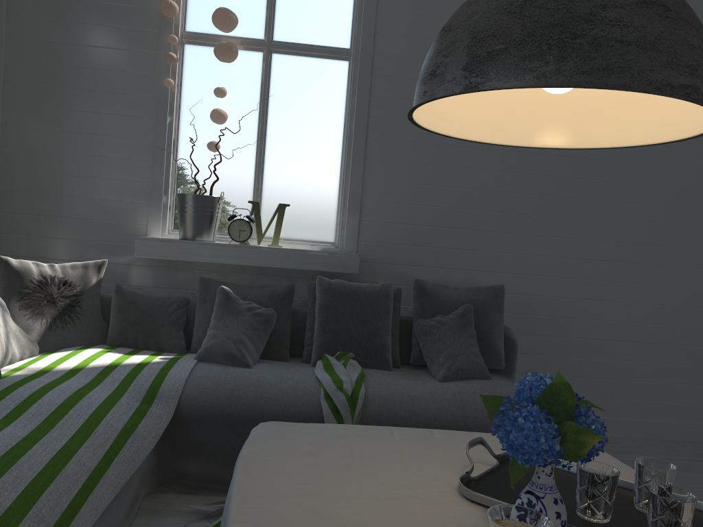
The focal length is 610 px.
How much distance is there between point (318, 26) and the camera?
4.35m

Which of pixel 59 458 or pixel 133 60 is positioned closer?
pixel 59 458

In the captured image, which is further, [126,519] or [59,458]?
[126,519]

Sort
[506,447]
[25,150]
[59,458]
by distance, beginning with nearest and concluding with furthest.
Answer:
1. [506,447]
2. [59,458]
3. [25,150]

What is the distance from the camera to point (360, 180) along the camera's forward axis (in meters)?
4.36

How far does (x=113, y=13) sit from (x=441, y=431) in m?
3.69

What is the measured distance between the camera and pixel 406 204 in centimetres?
441

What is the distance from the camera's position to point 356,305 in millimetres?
3809

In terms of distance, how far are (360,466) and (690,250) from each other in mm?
3954

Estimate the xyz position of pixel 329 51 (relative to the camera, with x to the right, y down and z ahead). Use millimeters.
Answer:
(-159, -1595, 4343)

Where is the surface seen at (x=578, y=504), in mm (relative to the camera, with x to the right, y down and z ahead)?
(529, 537, 1418)

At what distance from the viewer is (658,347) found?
4.62 m

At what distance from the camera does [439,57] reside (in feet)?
3.70

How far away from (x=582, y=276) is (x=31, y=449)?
3787 millimetres

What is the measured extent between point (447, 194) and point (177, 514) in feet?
9.14

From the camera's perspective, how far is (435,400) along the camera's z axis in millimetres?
3264

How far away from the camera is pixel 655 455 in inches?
165

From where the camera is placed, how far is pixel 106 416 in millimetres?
2604

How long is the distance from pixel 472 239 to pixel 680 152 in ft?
5.57

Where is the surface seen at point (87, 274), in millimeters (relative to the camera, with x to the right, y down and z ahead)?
(-1658, 2, 3824)

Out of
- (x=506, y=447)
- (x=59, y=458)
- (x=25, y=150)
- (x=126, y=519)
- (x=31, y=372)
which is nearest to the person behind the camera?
(x=506, y=447)

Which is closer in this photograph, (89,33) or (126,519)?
(126,519)

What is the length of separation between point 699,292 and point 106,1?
15.7 ft
